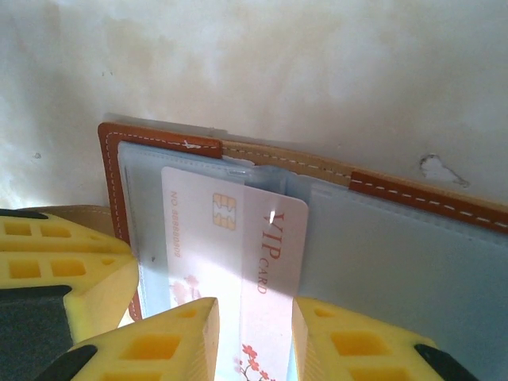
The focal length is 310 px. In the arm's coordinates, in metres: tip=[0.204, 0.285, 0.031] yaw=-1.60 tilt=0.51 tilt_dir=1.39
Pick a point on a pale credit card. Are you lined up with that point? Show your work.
Pale credit card: at (266, 238)
Spot straight below the gripper: (275, 286)
Offset right in the image: about -0.003 m
Offset up in the image: about 0.017 m
Image right, in the arm's axes = (cos(yaw), sin(yaw)) = (cos(-1.60), sin(-1.60)) = (-0.029, -1.000)
Image up, in the arm's axes = (-sin(yaw), cos(yaw)) = (1.000, -0.029)
Move = offset right * image right + offset up * image up = -0.003 * (-0.029, -1.000) + 0.017 * (1.000, -0.029) = (0.017, 0.003) m
Target = tip + move = (0.204, 0.285) + (0.017, 0.003) = (0.221, 0.288) m
Distance to move = sqrt(0.017^2 + 0.003^2) = 0.017 m
Lined up (within 0.02 m)? 0.017 < 0.02, so yes
